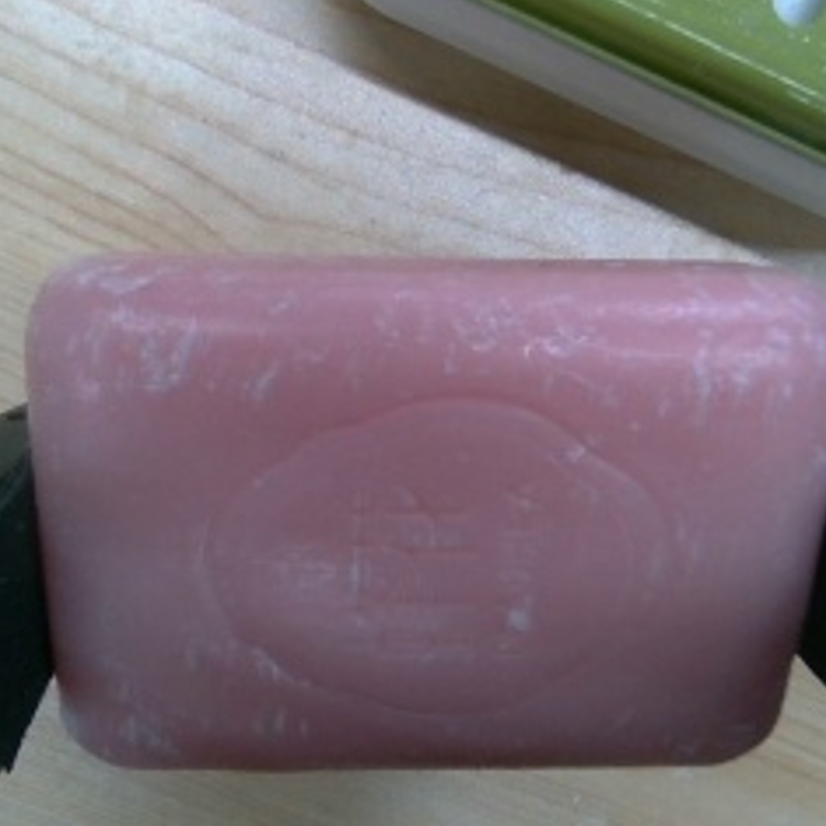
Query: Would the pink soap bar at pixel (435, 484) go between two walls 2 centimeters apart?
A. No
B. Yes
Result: A
